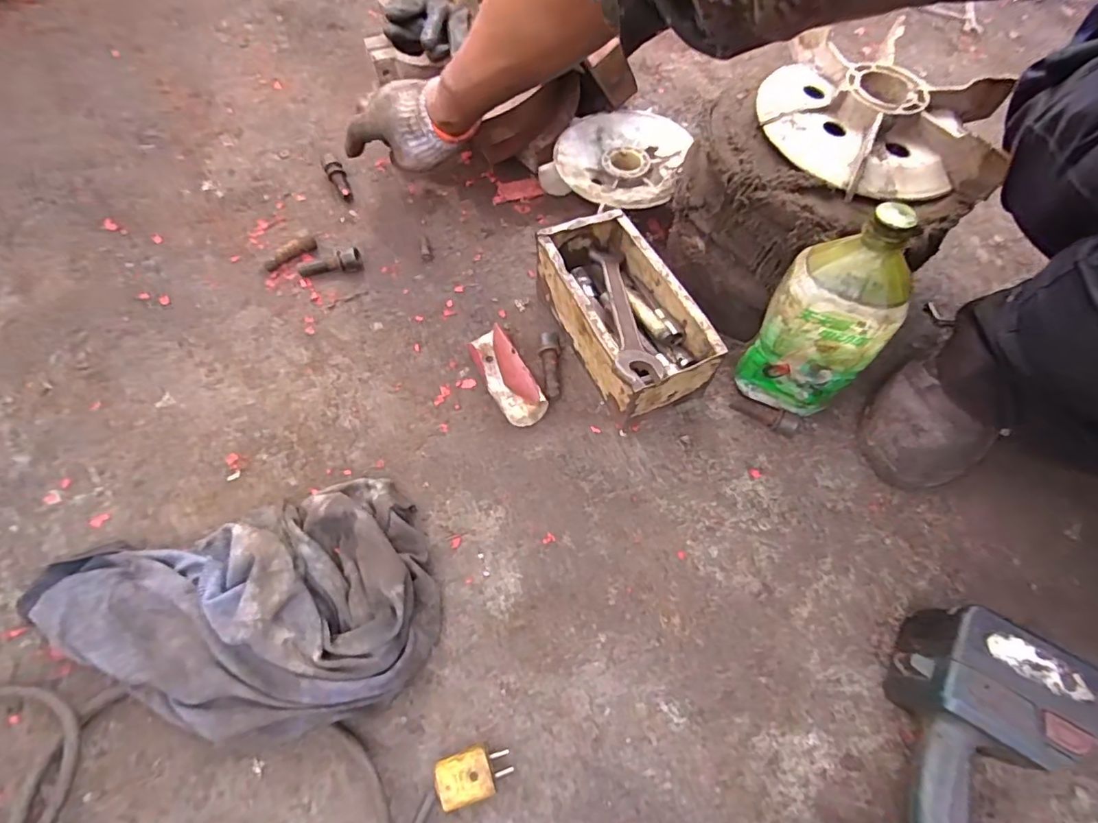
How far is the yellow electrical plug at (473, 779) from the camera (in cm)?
38.4
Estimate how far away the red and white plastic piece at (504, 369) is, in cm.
54.0
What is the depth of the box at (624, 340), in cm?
52.9
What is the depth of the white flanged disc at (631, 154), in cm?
64.8
